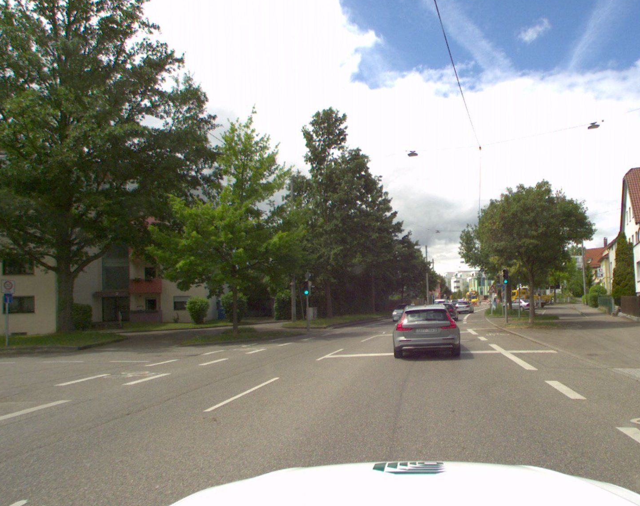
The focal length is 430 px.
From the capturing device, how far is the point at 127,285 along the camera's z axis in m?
40.5

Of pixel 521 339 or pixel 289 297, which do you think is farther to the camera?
pixel 289 297

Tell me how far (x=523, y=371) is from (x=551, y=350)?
4181mm

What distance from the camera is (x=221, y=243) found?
856 inches

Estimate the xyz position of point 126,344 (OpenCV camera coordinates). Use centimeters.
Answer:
(-936, 464, 2349)

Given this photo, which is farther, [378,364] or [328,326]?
[328,326]

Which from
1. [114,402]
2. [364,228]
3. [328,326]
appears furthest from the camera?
[364,228]

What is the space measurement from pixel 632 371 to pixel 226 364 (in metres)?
10.5

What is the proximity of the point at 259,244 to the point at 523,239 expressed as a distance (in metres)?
13.1

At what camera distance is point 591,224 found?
66.4ft

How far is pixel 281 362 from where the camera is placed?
12.8 meters

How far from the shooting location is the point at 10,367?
15161mm

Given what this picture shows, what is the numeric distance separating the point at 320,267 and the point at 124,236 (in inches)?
541

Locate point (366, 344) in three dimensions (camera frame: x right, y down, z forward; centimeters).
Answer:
(189, 352, 1653)

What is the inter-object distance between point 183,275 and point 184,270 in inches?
80.3

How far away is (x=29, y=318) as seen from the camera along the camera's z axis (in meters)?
34.7

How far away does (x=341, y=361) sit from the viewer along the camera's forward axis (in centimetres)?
1182

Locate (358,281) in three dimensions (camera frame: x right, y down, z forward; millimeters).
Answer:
(4927, 3431, 51491)

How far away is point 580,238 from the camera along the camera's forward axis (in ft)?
61.6

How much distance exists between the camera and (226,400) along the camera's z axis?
7577 millimetres

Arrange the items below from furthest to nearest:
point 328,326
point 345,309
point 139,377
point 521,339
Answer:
point 345,309
point 328,326
point 521,339
point 139,377

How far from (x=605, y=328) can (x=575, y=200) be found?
6.29 metres

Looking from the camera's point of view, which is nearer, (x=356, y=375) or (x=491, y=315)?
(x=356, y=375)
